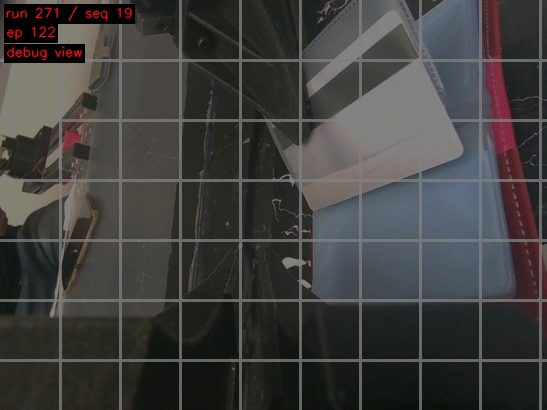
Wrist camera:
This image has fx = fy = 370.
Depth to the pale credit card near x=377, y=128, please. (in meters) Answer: 0.143 meters
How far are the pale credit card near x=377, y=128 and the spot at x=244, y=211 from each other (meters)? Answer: 0.194 meters
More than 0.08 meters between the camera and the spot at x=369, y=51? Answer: Yes
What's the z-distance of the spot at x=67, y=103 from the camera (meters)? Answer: 2.075 meters
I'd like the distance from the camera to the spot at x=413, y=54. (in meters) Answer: 0.124 meters
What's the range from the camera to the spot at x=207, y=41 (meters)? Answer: 0.183 meters
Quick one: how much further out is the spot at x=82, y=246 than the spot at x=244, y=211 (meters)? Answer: 0.281 meters
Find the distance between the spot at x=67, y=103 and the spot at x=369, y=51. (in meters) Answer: 2.356 meters
